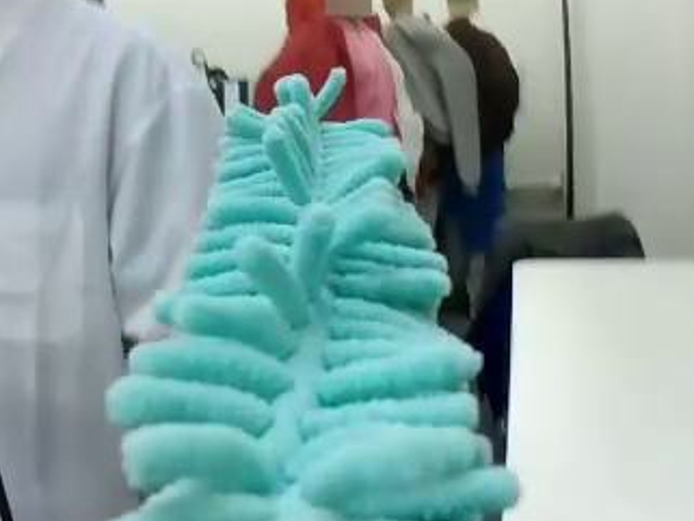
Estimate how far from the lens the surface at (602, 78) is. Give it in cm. Around 329.2 cm
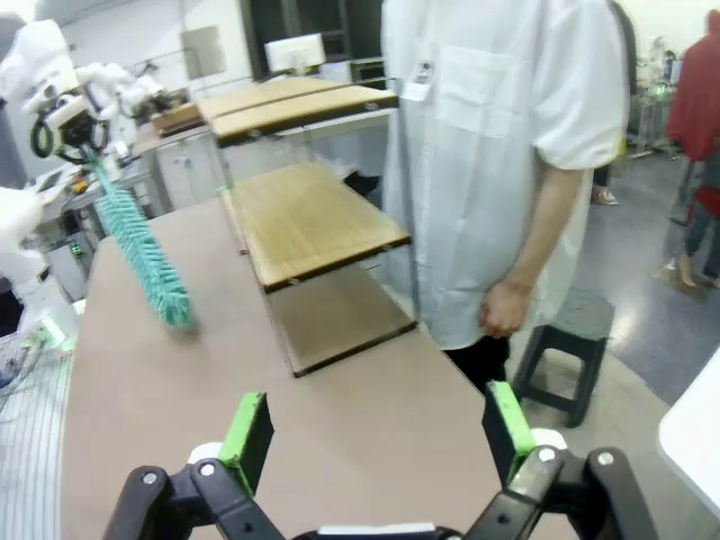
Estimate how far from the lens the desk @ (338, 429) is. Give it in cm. Around 48.2 cm
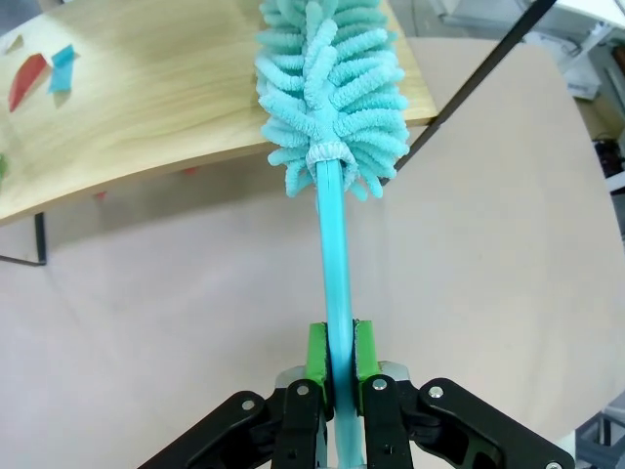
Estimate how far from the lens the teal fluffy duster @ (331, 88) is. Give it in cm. Around 13.2 cm
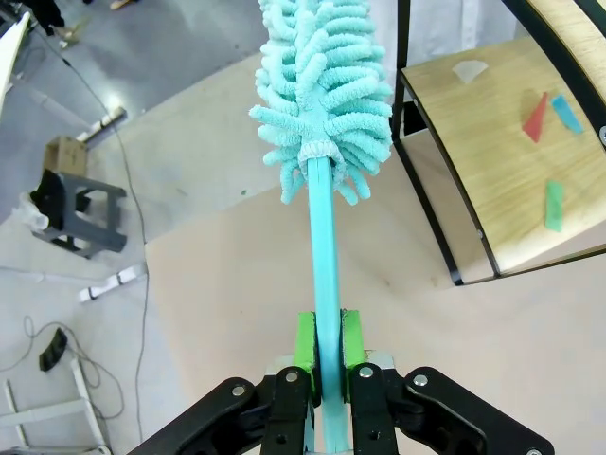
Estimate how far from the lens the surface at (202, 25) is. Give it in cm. Around 172.7 cm
